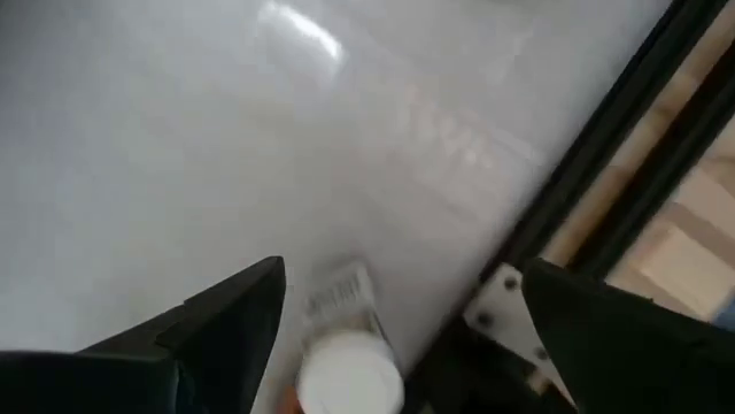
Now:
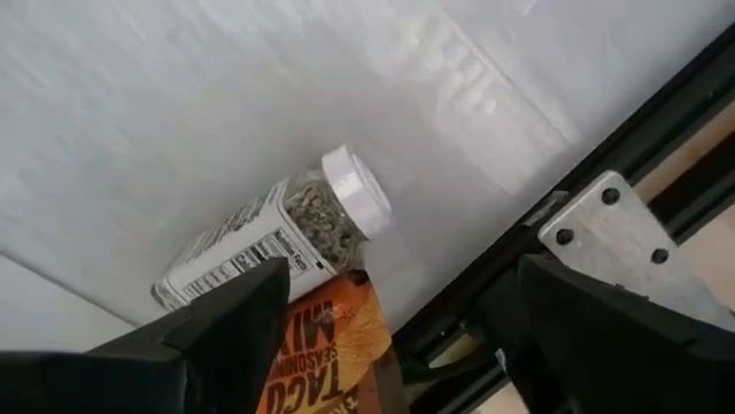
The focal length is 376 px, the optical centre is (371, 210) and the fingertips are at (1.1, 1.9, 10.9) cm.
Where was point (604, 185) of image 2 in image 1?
[504, 276]
